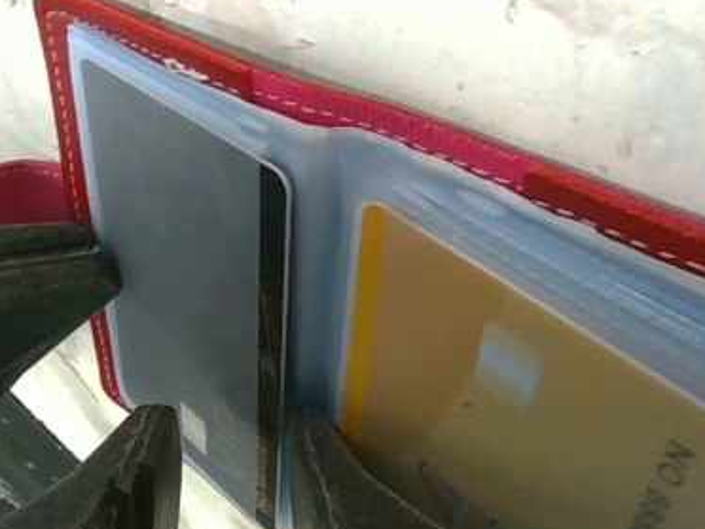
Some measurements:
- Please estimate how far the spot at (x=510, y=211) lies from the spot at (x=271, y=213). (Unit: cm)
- 4.0 centimeters
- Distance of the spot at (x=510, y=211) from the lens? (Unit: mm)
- 102 millimeters
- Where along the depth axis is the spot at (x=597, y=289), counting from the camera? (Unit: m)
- 0.097 meters
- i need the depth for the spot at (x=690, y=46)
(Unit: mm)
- 86 millimeters
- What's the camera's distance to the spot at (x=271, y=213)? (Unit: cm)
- 12.7 centimeters
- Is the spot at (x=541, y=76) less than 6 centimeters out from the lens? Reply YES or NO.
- NO
